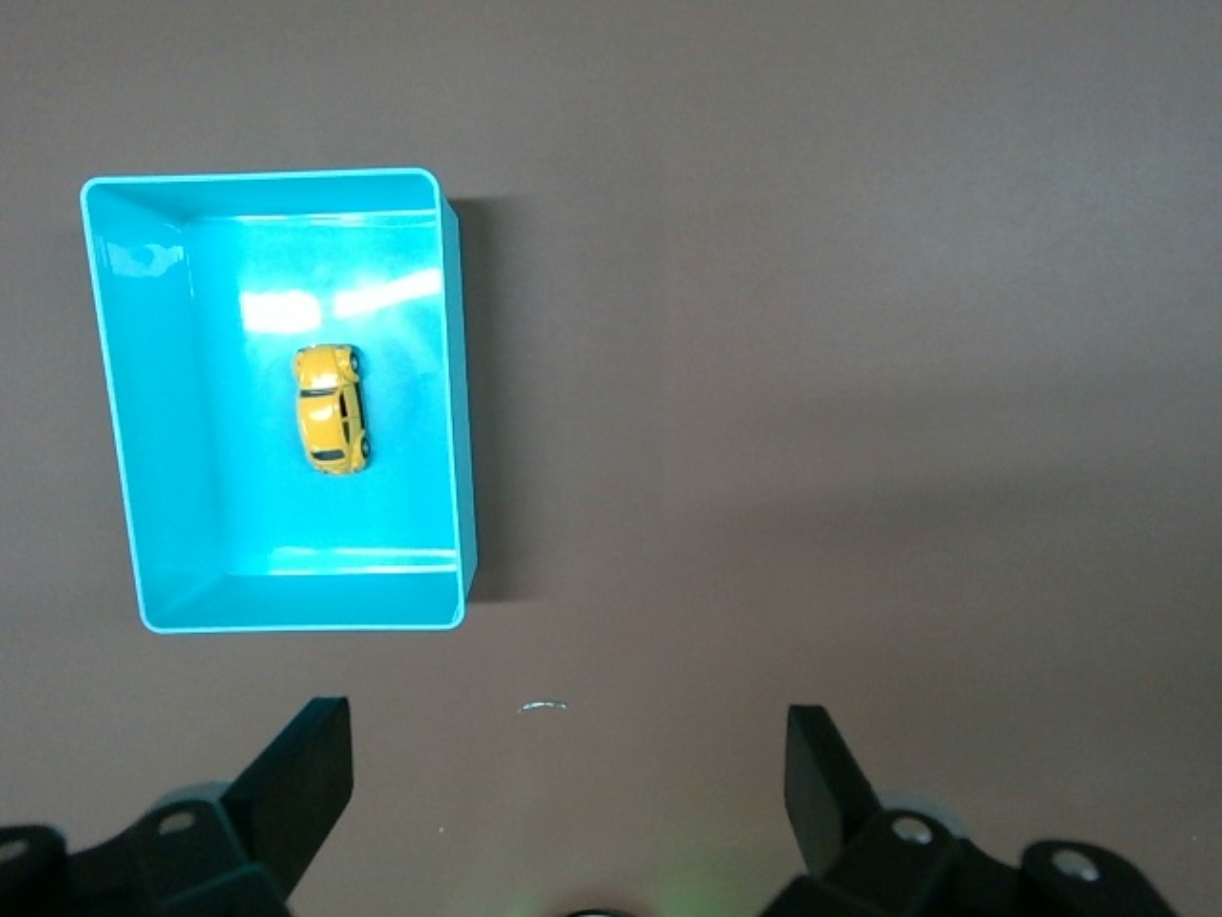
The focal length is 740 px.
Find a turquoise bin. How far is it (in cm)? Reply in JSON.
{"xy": [222, 272], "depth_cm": 59.7}
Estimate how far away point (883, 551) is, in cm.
63.3
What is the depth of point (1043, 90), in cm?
56.5
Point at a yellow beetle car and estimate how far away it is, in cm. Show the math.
Location: (329, 402)
Edge pixels: (322, 344), (338, 472)
Apparent size = √((338 − 322)² + (472 − 344)²) = 129 px
Physical size ≈ 10.4 cm
Distance = focal length × physical size ÷ apparent size = 740 × 10.4 ÷ 129 = 59.7 cm
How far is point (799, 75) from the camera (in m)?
0.56
